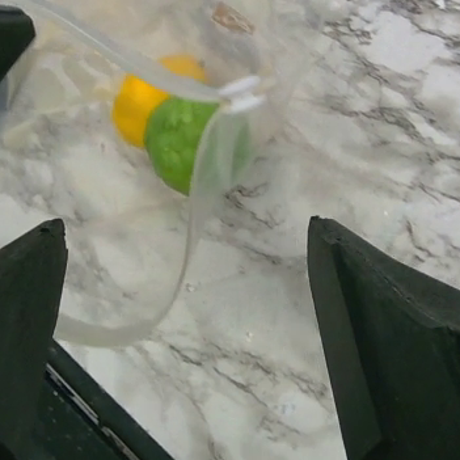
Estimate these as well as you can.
1. Given the gripper's current pointing direction, how far ahead of the fingertips is the bag seen at (x=139, y=109)?
20.0 cm.
2. Give the horizontal offset in the image from the fingertips to the bag seen at (x=139, y=109).
4.5 cm left.
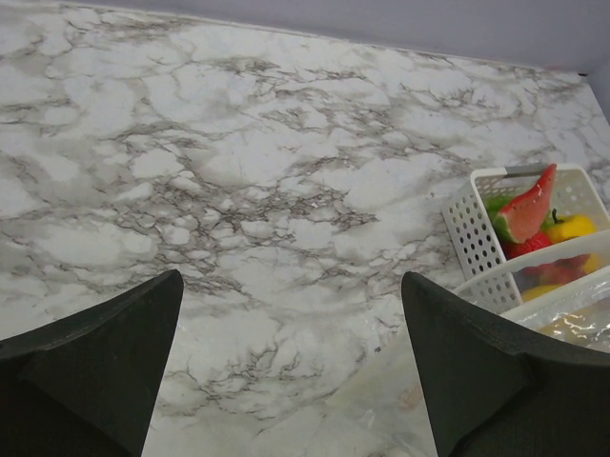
3. Given the gripper's current pointing direction, how far ahead of the fingertips is the food seen at (x=519, y=219)?
21.9 cm.
4. Give the horizontal offset in the image from the fingertips to the white basket seen at (x=475, y=242).
22.1 cm right.
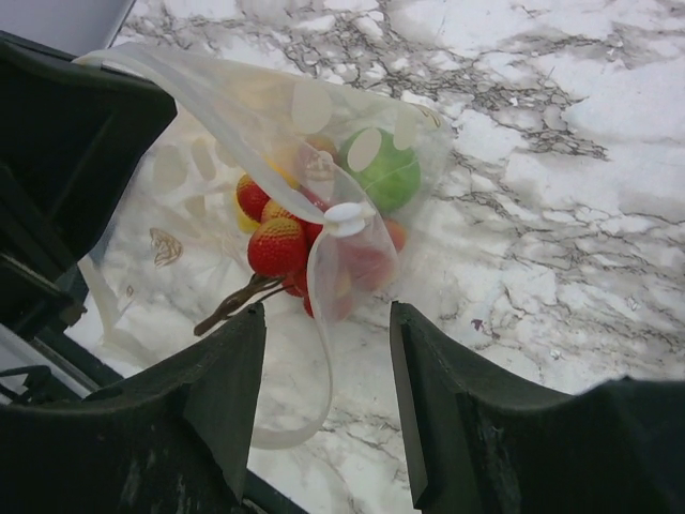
5. Given the gripper's current pointing direction, how far ahead of the fingertips is the bag seen at (x=346, y=227)?
4.6 cm.
6. Give the horizontal offset in the image from the fingertips to the bag seen at (x=346, y=227).
0.6 cm right.
